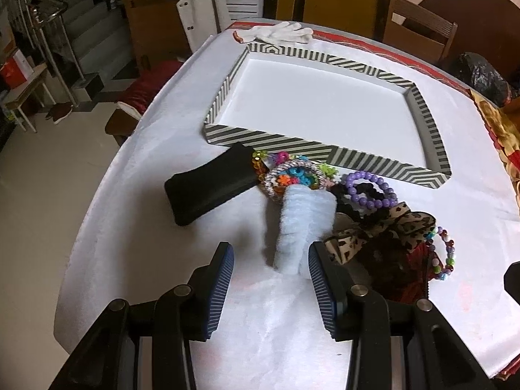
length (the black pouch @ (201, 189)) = 9.4 centimeters
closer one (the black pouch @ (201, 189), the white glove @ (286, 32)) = the black pouch
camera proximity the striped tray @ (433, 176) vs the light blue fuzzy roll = the light blue fuzzy roll
